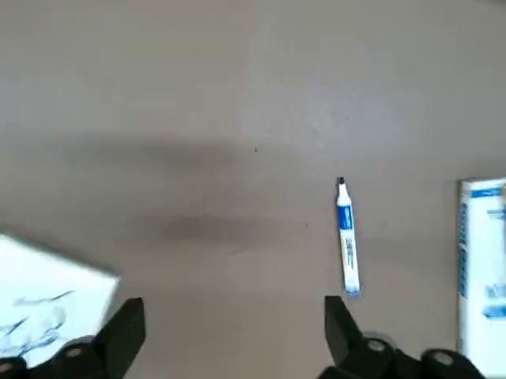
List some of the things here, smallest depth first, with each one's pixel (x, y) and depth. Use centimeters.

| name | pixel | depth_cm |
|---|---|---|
| white and blue box | [481, 227] | 33.4 |
| blue and white marker | [344, 204] | 33.8 |
| small whiteboard | [48, 301] | 35.5 |

